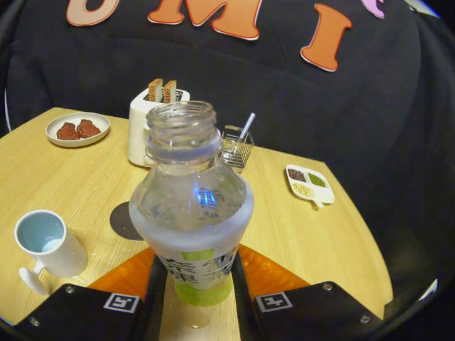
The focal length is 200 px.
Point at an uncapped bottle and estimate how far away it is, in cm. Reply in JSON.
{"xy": [191, 204], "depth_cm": 8.0}
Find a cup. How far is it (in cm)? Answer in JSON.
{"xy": [48, 243], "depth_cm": 21.9}
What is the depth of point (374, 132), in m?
0.583
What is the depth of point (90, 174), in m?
0.385
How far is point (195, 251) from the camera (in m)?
0.080
